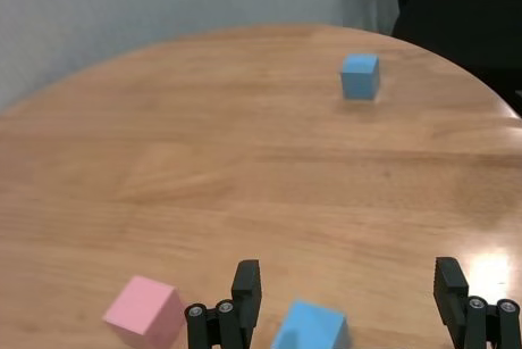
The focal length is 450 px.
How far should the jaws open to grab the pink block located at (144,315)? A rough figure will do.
Approx. 40 millimetres.

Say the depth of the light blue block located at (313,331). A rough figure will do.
Approx. 225 millimetres.

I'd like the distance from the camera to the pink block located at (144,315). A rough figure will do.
Approx. 244 millimetres.

